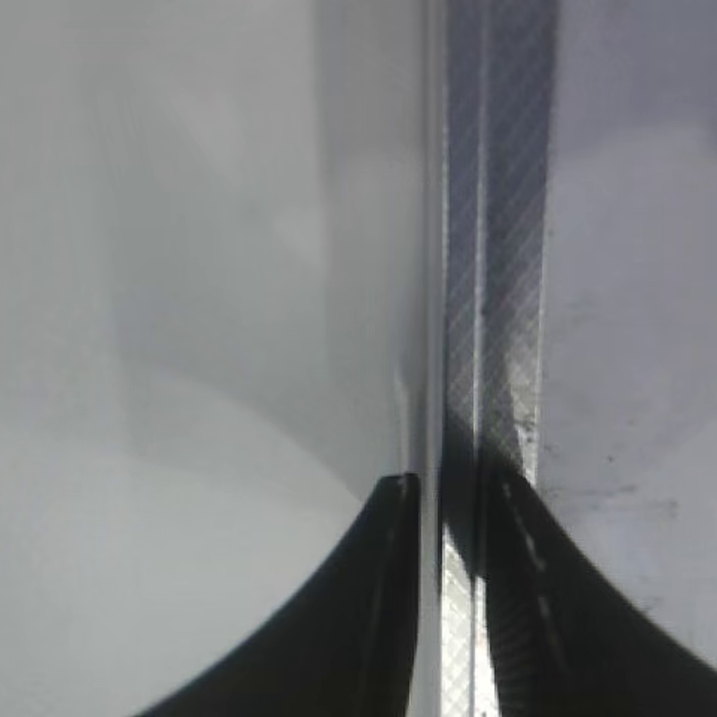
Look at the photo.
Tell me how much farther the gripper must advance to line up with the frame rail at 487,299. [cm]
Estimated 0.6 cm.
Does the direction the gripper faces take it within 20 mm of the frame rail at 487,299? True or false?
false
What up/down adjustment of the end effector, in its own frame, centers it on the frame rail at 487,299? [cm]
It's 3.7 cm up in the gripper's frame.
